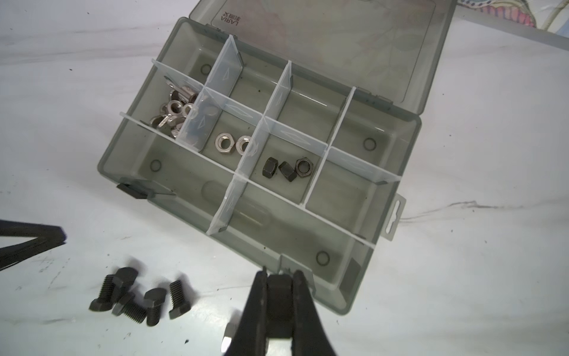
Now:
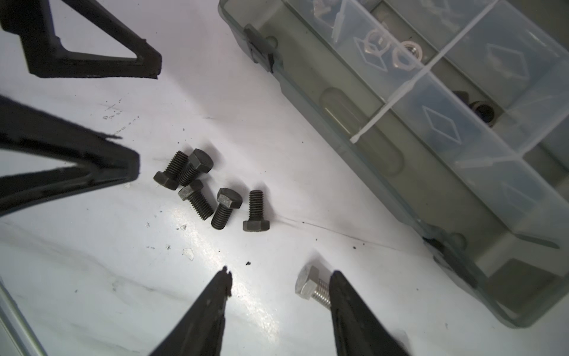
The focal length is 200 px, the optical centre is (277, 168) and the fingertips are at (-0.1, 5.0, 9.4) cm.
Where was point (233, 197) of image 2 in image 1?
[155, 296]
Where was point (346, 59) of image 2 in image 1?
[211, 159]
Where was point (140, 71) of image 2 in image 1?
[47, 245]
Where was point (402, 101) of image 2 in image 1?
[254, 176]
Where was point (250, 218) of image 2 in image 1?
[174, 306]
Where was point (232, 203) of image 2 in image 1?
[155, 301]
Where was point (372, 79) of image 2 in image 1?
[232, 165]
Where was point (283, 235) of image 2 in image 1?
[206, 306]
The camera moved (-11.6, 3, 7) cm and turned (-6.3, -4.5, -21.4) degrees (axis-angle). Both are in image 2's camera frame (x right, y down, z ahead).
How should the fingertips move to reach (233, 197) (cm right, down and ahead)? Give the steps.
In image 1: (155, 296)
Lens distortion: small
Without the rotation = (155, 296) rotated by (6.3, 4.5, 21.4) degrees = (150, 218)
Parallax in x = 150 - 233 = -83 px
Pixels from centre = 150 - 277 = -127 px
Depth = (focal length · move right - pixels from centre · move ahead) / parallax = (200 · (-11.6) - (-127) · 7) / (-83) = (-2320 - (-889)) / (-83) = -1431 / (-83) = 17.2 cm
Right of the camera = (x - centre x) · depth / focal length = (233 - 277) · 17.2 / 200 = -3.8 cm
Down from the camera = (y - centre y) · depth / focal length = (197 - 168) · 17.2 / 200 = 2.5 cm
From the fingertips = (right, down, depth) - fingertips = (-3.8, 2.5, 17.2) - (-0.1, 5.0, 9.4) = (-3.7, -2.5, 7.8) cm
Between the fingers? no
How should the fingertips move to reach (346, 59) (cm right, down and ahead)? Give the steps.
In image 1: (211, 159)
Lens distortion: small
Without the rotation = (211, 159) rotated by (6.3, 4.5, 21.4) degrees = (238, 117)
Parallax in x = 238 - 346 = -108 px
Pixels from centre = 238 - 277 = -39 px
Depth = (focal length · move right - pixels from centre · move ahead) / parallax = (200 · (-11.6) - (-39) · 7) / (-108) = (-2320 - (-273)) / (-108) = -2047 / (-108) = 19.0 cm
Right of the camera ≈ 6.6 cm
Down from the camera ≈ -9.7 cm
From the fingertips = (right, down, depth) - fingertips = (6.6, -9.7, 19.0) - (-0.1, 5.0, 9.4) = (6.7, -14.7, 9.6) cm
Between the fingers? no
